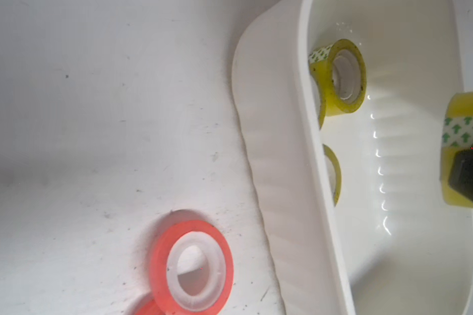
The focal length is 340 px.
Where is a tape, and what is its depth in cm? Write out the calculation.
Location: (336, 62)
Edges: (330, 45), (351, 112)
Span in pixels = √((351 - 330)² + (112 - 45)²) = 70 px
True span ≈ 4.7 cm
Depth = focal length × true span / span in pixels = 340 × 4.7 / 70 = 22.8 cm
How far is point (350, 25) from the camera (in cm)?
25.4
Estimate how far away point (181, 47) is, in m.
0.187
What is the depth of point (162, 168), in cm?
18.4
